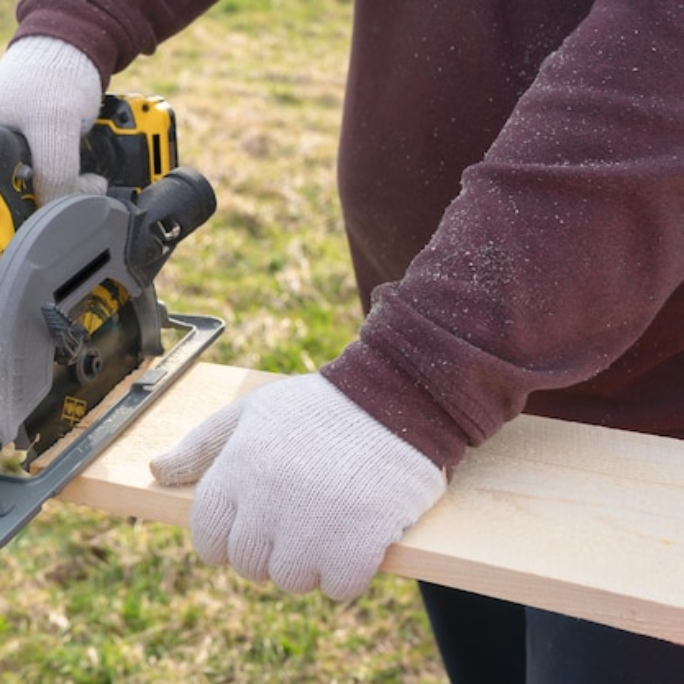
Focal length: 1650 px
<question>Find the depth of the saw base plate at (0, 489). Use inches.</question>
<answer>37.2</answer>
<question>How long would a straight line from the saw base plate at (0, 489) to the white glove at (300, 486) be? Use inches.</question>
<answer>7.3</answer>
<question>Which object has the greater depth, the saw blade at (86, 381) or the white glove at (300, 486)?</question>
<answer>saw blade</answer>
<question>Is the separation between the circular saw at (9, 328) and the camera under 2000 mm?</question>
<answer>Yes</answer>
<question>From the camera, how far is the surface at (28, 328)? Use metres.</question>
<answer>0.950</answer>
